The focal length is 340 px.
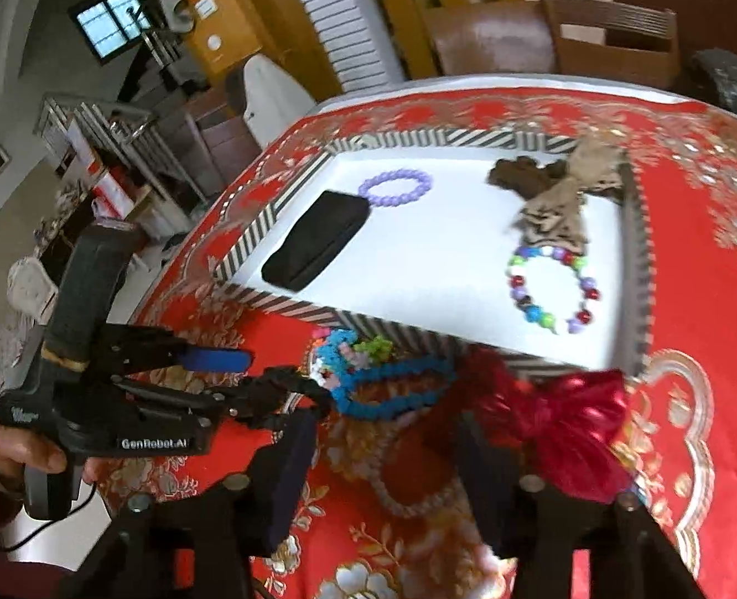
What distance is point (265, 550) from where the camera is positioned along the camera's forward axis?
0.060 meters

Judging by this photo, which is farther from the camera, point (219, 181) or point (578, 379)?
point (219, 181)

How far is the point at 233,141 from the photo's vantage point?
3.382ft

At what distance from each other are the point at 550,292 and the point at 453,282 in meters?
0.068

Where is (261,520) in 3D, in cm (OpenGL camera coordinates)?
(-2.6, -5.2, -6.5)

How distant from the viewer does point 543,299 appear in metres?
0.198

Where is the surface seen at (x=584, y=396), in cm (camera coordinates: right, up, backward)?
(9.7, -4.2, -12.5)

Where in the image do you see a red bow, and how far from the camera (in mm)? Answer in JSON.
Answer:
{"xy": [567, 422], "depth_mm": 130}

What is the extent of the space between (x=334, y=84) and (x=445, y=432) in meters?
1.288

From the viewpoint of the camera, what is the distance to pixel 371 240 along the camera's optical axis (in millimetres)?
289

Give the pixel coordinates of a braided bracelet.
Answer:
(411, 494)

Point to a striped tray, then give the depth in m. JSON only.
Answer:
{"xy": [395, 333], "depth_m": 0.193}

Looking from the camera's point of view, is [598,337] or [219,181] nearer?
[598,337]

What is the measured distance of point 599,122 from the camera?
31.1 centimetres

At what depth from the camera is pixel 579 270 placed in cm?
19.6

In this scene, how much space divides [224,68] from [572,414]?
4.875 feet

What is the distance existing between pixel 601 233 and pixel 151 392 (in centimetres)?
31.5

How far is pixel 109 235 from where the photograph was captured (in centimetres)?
10.9

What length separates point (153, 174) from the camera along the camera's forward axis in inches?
74.83
